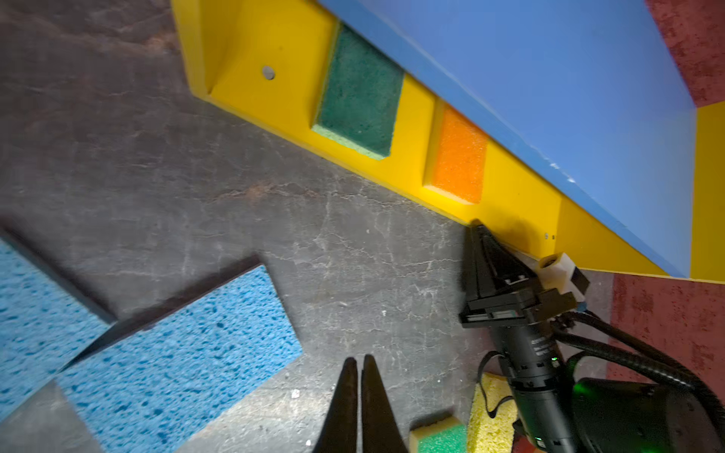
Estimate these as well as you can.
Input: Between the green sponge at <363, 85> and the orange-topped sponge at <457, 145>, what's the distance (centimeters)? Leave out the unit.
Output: 11.8
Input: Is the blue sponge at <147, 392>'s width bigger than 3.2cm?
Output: Yes
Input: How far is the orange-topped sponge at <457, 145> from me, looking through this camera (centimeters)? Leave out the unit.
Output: 27.2
